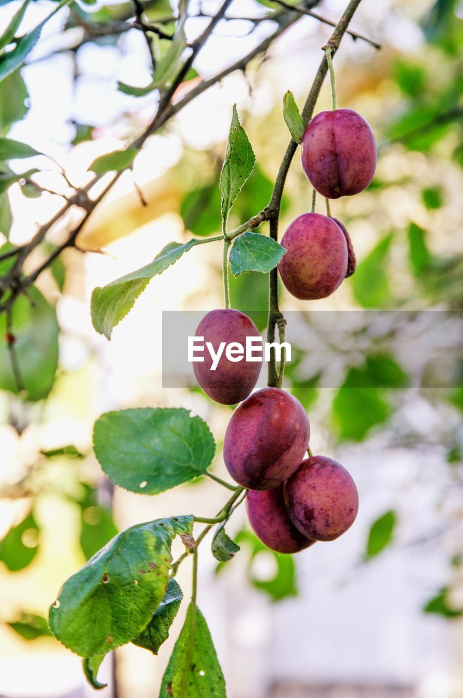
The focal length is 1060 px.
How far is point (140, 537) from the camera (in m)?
0.441
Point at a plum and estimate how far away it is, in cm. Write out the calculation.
Position in the image: (266, 439)
Edge pixels: (247, 487), (284, 390)
Apparent size = sqrt((284 - 247)**2 + (487 - 390)**2) = 104 px
Actual size ~ 4.5 cm
Distance from the camera = focal length * actual size / apparent size = 1060 * 4.5 / 104 = 45.9 cm
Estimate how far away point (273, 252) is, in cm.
42.4
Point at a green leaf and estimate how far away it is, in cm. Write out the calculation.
Position in the image: (117, 588)
Edge pixels: (66, 645), (187, 516)
Apparent size = sqrt((187 - 66)**2 + (645 - 516)**2) = 177 px
Actual size ~ 7.2 cm
Distance from the camera = focal length * actual size / apparent size = 1060 * 7.2 / 177 = 43.1 cm
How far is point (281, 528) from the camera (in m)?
0.488
